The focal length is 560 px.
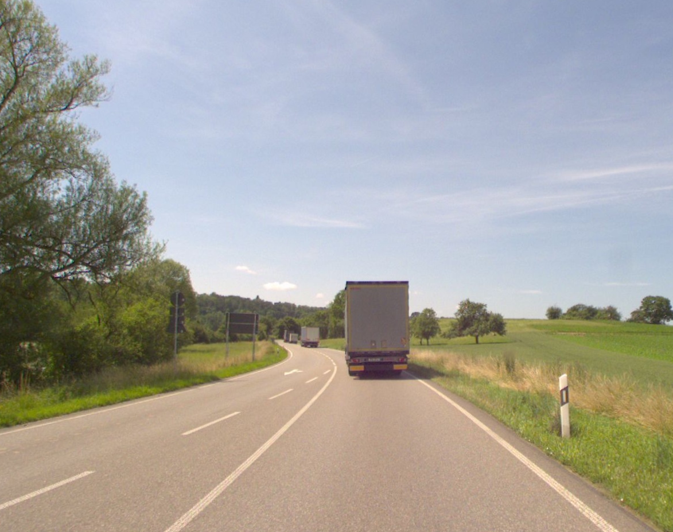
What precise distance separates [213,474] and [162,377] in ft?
55.7

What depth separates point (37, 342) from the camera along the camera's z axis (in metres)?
24.8

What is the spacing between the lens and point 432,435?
857 cm

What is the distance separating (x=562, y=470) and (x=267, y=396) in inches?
441

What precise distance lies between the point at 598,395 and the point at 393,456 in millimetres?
4721

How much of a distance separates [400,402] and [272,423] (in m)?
3.98

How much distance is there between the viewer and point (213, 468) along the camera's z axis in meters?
6.79

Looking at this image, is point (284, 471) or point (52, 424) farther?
point (52, 424)

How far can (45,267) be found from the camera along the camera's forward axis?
1097 inches

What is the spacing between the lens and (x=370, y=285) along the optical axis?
22143 mm

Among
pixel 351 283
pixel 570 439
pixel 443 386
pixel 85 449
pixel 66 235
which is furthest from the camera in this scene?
pixel 66 235

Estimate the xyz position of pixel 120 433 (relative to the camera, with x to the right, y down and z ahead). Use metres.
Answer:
(-3.79, 2.98, 10.13)

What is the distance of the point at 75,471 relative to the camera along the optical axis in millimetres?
7006

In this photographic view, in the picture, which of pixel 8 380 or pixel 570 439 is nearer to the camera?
pixel 570 439

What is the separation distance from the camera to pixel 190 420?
11424 millimetres

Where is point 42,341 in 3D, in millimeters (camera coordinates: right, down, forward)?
(-12372, 3304, 25125)

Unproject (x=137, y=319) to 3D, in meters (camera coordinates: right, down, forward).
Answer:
(-11.04, 3.17, 32.92)

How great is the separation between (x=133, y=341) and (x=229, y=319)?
9989 mm

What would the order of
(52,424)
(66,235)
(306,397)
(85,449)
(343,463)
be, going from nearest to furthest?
1. (343,463)
2. (85,449)
3. (52,424)
4. (306,397)
5. (66,235)

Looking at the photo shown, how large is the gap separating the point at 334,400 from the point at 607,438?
8314 millimetres

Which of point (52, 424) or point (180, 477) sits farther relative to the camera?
point (52, 424)

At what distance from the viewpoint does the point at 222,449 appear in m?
8.16

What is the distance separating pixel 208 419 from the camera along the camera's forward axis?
1149cm
